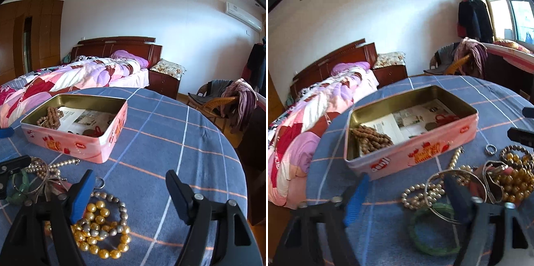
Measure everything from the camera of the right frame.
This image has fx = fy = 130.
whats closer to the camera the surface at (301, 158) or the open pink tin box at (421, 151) open pink tin box at (421, 151)
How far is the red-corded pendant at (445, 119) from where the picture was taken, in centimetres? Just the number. 22.1
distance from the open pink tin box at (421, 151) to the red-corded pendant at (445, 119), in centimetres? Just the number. 9.9
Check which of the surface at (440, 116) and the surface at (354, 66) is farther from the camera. surface at (354, 66)
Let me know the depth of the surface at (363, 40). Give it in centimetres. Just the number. 168.2
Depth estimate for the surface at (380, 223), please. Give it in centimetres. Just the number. 11.0
